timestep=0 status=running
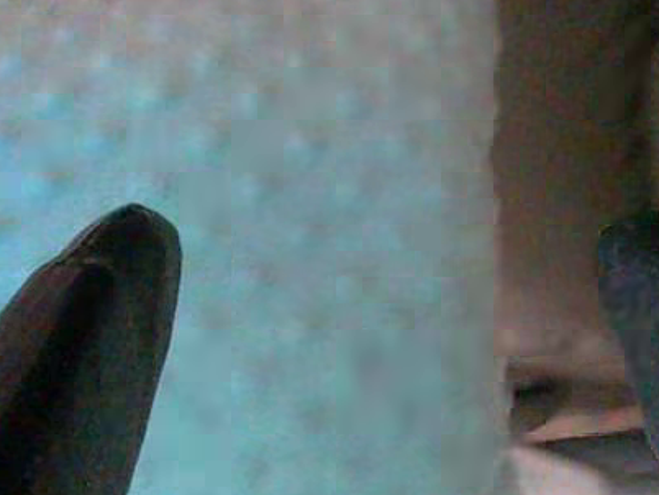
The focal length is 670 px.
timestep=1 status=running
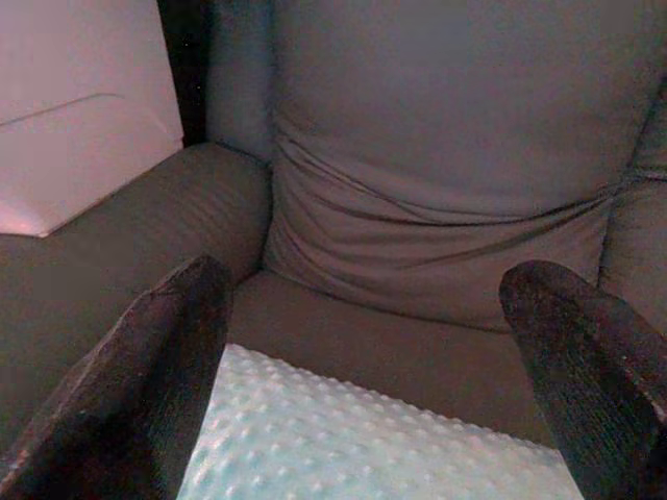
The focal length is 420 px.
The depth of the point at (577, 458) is 3 inches.
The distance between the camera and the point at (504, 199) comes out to 20 inches.
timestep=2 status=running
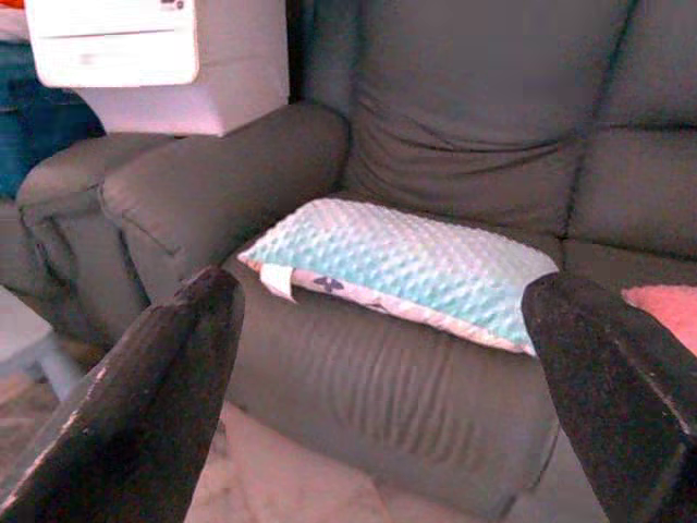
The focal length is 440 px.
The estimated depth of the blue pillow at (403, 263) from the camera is 22 inches.
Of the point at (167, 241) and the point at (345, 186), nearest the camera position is the point at (167, 241).
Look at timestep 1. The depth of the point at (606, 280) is 21 inches.
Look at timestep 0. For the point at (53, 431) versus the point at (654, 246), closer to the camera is the point at (53, 431).
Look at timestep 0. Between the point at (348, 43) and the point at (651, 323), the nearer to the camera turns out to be the point at (651, 323).
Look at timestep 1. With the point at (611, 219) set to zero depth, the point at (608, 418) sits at -18 inches.
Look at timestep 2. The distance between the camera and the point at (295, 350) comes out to 23 inches.
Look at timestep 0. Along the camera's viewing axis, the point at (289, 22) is 9 inches out.
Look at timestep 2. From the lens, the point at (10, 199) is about 34 inches away.
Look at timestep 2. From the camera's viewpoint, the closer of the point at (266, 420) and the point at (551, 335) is the point at (551, 335).
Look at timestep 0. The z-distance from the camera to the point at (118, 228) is 3 inches.
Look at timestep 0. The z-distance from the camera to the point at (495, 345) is 8 inches.
